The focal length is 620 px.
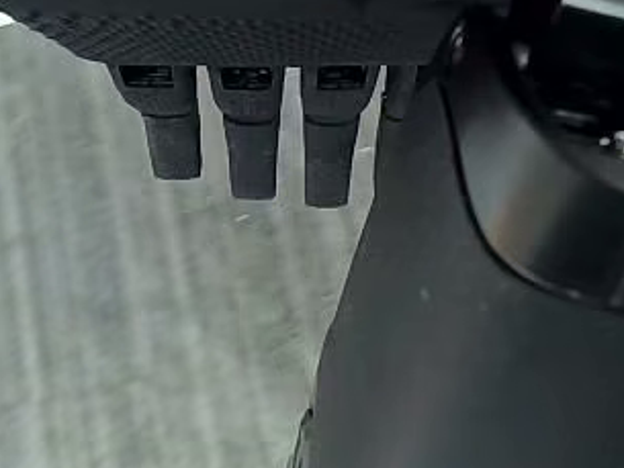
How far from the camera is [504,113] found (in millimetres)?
54

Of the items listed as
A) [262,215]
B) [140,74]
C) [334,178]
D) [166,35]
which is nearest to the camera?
[166,35]

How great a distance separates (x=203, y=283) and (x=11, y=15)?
1.750 feet

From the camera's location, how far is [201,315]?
0.587 metres

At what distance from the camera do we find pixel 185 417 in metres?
0.582

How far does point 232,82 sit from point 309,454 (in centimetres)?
6.9

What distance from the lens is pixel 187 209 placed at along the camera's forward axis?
597 mm

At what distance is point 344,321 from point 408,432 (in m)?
0.017

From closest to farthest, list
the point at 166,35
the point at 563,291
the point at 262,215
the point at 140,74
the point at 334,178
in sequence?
1. the point at 563,291
2. the point at 166,35
3. the point at 140,74
4. the point at 334,178
5. the point at 262,215

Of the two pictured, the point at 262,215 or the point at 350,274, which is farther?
the point at 262,215

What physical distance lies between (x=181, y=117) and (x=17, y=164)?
0.559 m

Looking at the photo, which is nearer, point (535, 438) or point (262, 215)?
point (535, 438)

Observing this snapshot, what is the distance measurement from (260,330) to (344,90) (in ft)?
1.567

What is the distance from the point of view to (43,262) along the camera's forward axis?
2.016 feet

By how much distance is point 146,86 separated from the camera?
12.2cm

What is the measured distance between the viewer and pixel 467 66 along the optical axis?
5.8 cm

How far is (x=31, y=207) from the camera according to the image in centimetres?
62.1

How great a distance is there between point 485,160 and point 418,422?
1.24 inches

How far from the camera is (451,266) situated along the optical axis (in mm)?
61

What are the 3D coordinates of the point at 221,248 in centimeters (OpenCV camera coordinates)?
(-8.6, 1.2, 58.8)

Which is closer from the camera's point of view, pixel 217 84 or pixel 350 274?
pixel 350 274

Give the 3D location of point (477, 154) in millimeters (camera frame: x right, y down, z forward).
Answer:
(15, -7, 56)

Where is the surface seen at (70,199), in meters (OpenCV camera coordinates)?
(-0.243, -0.036, 0.616)
